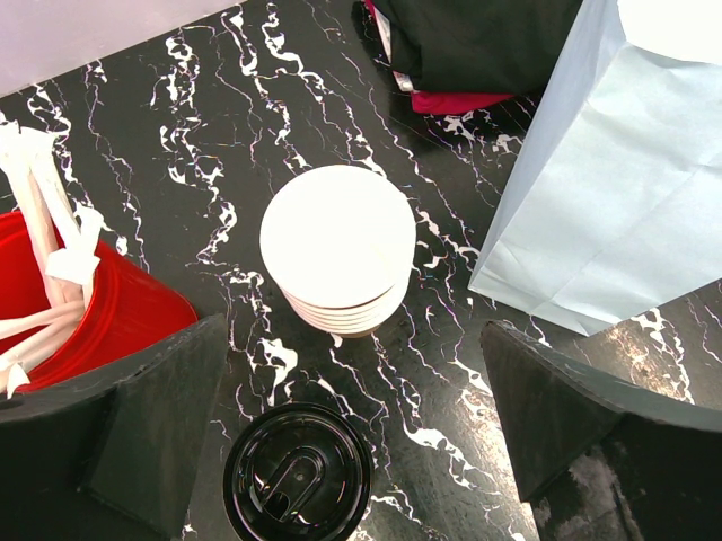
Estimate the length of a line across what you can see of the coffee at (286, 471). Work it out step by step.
Actual span ~ 9.0 cm
Edges: (225, 471), (370, 471)
Span in pixels = 370 - 225 = 145 px
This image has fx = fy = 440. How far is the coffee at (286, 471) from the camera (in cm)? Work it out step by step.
Distance = focal length * actual span / span in pixels = 440 * 9.0 / 145 = 27.3 cm
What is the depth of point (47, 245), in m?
0.26
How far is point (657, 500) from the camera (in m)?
0.07
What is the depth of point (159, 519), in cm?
10.0
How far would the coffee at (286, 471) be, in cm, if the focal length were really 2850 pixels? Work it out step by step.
Distance = focal length * actual span / span in pixels = 2850 * 9.0 / 145 = 176.9 cm
